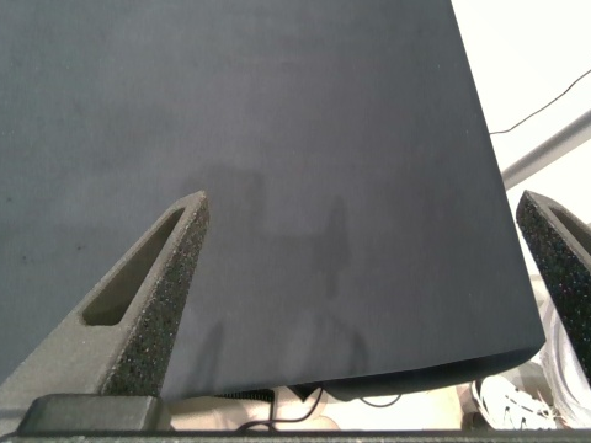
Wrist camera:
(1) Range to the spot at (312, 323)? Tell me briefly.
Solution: 29.9 cm or so.
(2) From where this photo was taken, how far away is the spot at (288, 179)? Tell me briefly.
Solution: Close to 33.5 cm.
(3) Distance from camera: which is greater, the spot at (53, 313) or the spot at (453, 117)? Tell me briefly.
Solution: The spot at (453, 117), I'd say.
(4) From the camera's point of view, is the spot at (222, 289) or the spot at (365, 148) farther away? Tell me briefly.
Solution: Probably the spot at (365, 148).
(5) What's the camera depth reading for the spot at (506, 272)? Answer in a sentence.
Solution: The camera is 34.1 cm from the spot at (506, 272).
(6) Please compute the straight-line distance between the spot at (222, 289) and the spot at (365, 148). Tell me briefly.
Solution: Roughly 17.5 cm.
